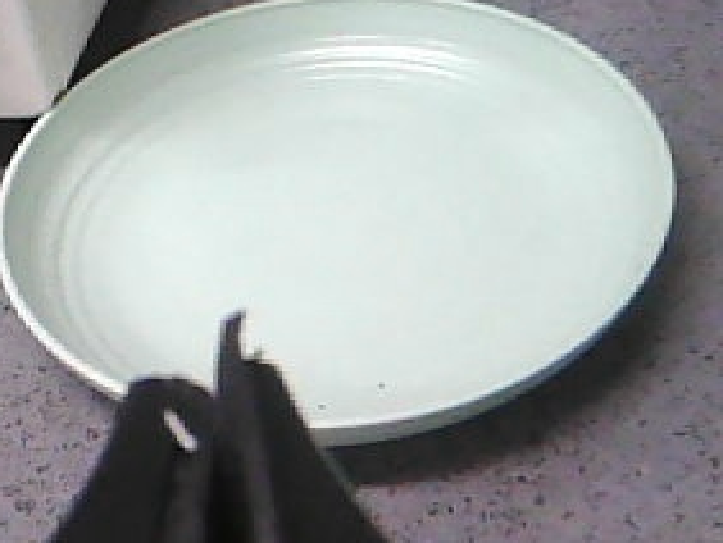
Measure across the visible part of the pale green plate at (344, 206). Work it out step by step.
Real span: about 19.1 cm
Edges: (26, 138), (646, 279)
Span in the image = sqrt((646 - 26)^2 + (279 - 138)^2) = 636 px
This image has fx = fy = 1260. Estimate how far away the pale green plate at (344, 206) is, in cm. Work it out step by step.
Distance from the camera = focal length * real span / span in the image = 1260 * 19.1 / 636 = 37.8 cm
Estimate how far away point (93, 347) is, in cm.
35.2
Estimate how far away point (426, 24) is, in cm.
43.4
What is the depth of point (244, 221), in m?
0.393
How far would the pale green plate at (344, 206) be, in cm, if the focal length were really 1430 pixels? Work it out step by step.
Distance from the camera = focal length * real span / span in the image = 1430 * 19.1 / 636 = 42.9 cm
